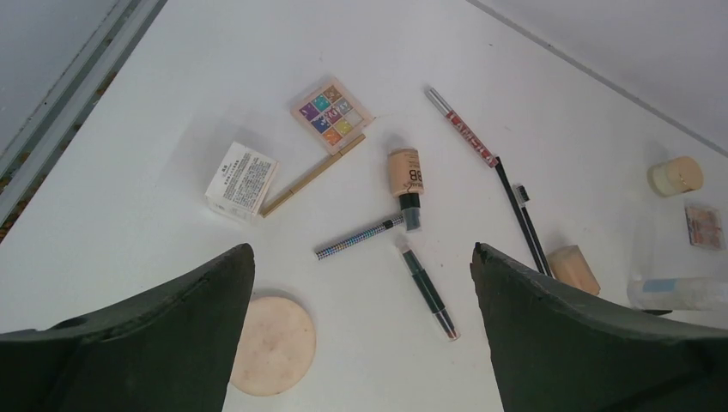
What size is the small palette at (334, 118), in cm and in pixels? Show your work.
Real span ≈ 7.3 cm
Edge pixels: (311, 94), (354, 138)
Span in pixels = √((354 − 311)² + (138 − 94)²) = 62 px
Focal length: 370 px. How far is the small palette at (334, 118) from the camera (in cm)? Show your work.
Distance from the camera = focal length × real span ÷ span in pixels = 370 × 7.3 ÷ 62 = 43.6 cm
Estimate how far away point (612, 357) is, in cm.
6.4
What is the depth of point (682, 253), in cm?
58.2
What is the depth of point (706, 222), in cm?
61.6
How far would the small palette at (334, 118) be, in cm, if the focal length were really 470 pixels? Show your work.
Distance from the camera = focal length × real span ÷ span in pixels = 470 × 7.3 ÷ 62 = 55.3 cm
